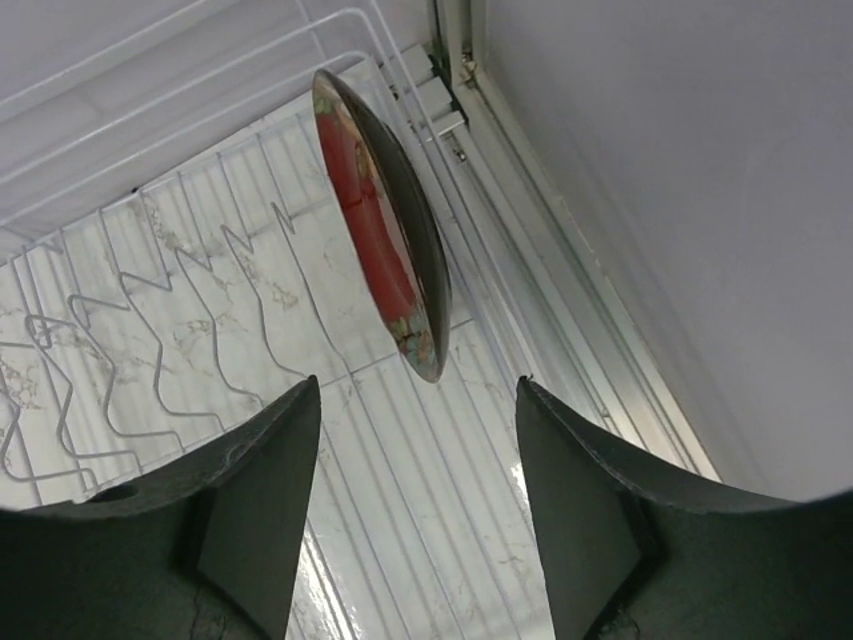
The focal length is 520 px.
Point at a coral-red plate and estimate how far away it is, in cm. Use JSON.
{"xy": [383, 203], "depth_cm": 19.7}
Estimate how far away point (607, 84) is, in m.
0.23
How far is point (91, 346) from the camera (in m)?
0.37
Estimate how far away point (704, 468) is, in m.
0.32
